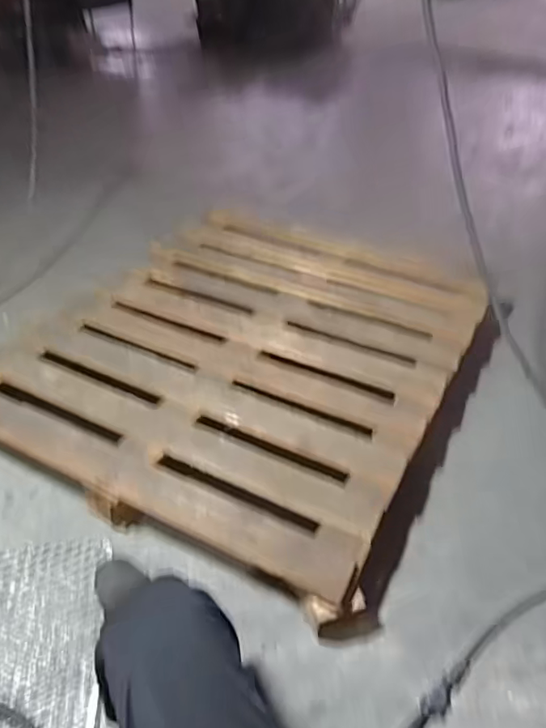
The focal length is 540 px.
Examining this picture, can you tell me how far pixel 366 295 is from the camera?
169.0cm

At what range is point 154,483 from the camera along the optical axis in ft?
3.298

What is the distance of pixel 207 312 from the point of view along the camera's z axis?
151.6cm

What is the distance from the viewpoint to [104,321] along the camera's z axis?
4.668 ft

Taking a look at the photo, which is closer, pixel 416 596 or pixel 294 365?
pixel 416 596

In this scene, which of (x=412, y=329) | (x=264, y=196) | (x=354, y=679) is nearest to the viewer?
(x=354, y=679)

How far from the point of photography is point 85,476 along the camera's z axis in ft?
3.384

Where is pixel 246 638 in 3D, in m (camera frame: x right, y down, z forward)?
(-0.050, 0.501, 0.939)

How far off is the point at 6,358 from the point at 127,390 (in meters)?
0.329

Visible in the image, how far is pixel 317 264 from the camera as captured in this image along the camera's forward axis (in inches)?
70.49

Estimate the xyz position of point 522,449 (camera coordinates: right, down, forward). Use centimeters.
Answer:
(59.4, 21.1, 132.2)

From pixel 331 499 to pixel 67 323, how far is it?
0.835m

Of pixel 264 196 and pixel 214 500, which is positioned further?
pixel 264 196

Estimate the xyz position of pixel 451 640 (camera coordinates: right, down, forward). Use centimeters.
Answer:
(32.5, 50.7, 96.9)

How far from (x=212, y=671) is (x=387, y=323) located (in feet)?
4.037

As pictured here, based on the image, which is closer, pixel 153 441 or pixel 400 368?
pixel 153 441

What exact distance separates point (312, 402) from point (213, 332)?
1.181ft

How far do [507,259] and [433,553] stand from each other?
1886 mm

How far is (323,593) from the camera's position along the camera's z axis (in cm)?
90.2

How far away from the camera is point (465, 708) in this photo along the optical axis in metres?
0.889

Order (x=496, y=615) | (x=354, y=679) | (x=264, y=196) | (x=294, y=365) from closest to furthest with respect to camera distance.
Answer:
(x=354, y=679) < (x=496, y=615) < (x=294, y=365) < (x=264, y=196)

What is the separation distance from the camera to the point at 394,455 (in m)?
1.146

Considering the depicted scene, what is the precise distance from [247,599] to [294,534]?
154 mm
